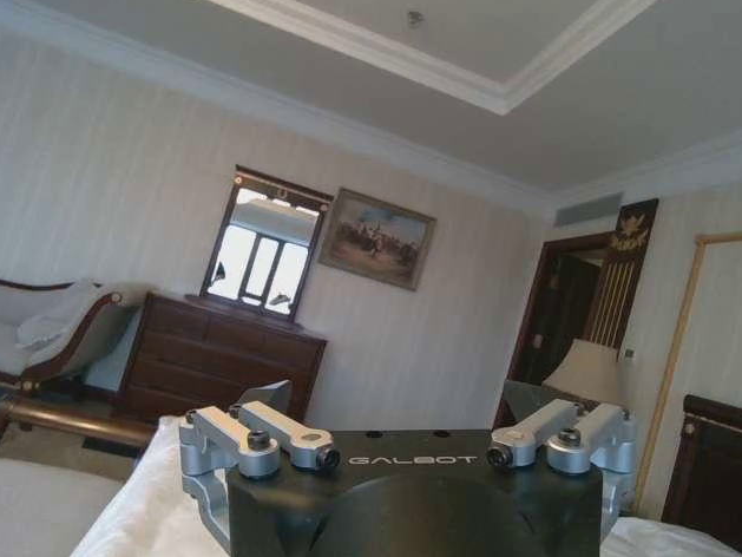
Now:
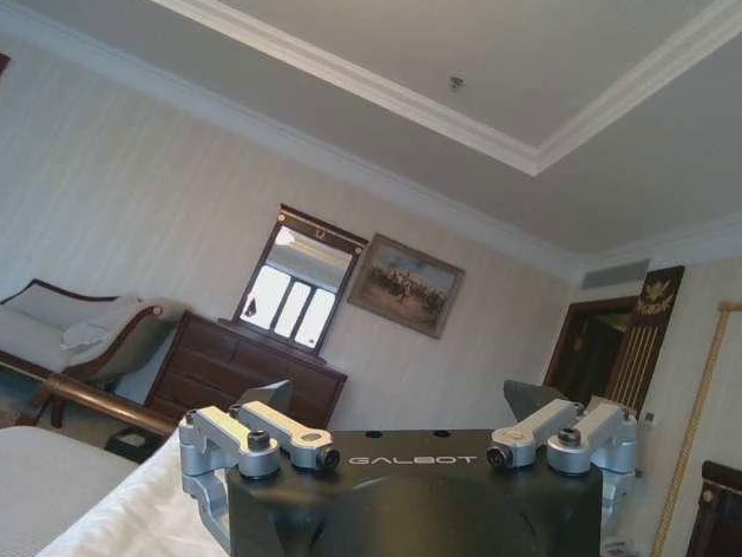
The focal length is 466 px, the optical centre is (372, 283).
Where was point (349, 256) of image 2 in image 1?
[315, 213]
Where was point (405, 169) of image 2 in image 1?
[365, 116]
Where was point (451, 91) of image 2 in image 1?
[410, 27]
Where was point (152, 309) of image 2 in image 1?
[110, 297]
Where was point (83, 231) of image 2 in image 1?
[19, 215]
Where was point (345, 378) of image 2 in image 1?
[324, 343]
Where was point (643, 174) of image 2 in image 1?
[617, 106]
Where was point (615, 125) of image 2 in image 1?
[589, 56]
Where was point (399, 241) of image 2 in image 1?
[366, 194]
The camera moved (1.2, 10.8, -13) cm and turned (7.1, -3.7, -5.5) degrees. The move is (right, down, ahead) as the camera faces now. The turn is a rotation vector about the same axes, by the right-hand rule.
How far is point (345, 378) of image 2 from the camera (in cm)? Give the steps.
Same point in image 1: (324, 343)
Lens distortion: small
With the camera's turn undone = (324, 343) rotated by (-7.1, 3.7, 5.5) degrees = (345, 399)
Parallax in y = 399 - 378 = 21 px
Pixels from centre = 399 - 283 = 116 px
Depth = (focal length * move down - pixels from centre * move ahead) / parallax = (466 * 10.8 - 116 * (-13)) / 21 = (5032.8 - (-1508)) / 21 = 6540.8 / 21 = 311.5 cm
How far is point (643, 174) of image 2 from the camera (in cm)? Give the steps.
Same point in image 1: (617, 106)
Lens distortion: small
With the camera's turn undone = (617, 106) rotated by (-7.1, 3.7, 5.5) degrees = (660, 189)
Parallax in x = 660 - 643 = 17 px
Pixels from centre = 660 - 372 = 288 px
Depth = (focal length * move right - pixels from centre * move ahead) / parallax = (466 * 1.2 - 288 * (-13)) / 17 = (559.2 - (-3744)) / 17 = 4303.2 / 17 = 253.1 cm
